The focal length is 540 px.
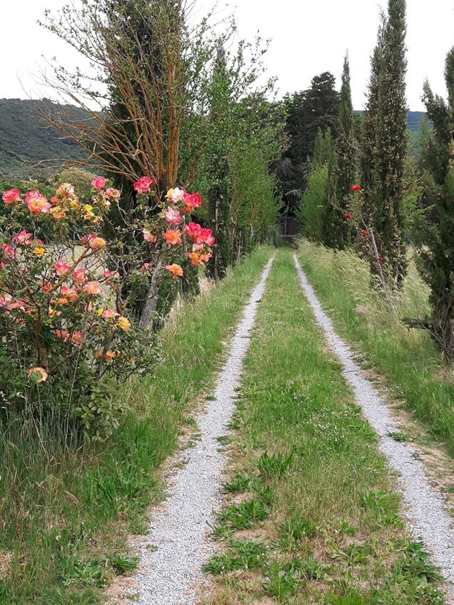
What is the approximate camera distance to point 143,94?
280 inches

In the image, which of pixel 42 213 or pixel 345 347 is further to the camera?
pixel 345 347

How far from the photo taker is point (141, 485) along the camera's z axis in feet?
11.7

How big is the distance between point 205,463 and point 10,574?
1.87 meters

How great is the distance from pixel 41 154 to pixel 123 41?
957 centimetres

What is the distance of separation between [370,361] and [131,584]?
5.33m

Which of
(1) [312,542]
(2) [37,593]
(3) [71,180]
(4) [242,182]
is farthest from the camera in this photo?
(4) [242,182]

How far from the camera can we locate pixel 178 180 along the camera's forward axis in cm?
819

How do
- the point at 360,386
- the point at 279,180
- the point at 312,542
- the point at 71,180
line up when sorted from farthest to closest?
the point at 279,180 → the point at 71,180 → the point at 360,386 → the point at 312,542

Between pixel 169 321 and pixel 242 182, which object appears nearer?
pixel 169 321

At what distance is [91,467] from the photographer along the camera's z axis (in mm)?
3646

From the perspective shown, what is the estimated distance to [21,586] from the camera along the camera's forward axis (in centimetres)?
243

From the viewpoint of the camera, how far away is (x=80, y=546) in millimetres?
2844

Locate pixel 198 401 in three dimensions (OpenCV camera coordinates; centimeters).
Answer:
(-30, 106, 564)

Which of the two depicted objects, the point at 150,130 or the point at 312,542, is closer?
the point at 312,542

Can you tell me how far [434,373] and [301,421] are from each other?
2220 millimetres

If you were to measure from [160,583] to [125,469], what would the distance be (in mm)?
1116

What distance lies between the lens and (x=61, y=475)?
3.35 metres

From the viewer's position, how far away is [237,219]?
1898 centimetres

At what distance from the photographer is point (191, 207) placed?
4.36 metres

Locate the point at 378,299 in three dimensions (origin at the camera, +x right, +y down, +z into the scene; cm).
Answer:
(284, -5, 1023)

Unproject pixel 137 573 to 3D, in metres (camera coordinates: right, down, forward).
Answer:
(-0.47, 1.44, 2.76)

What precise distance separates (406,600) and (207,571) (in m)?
0.98
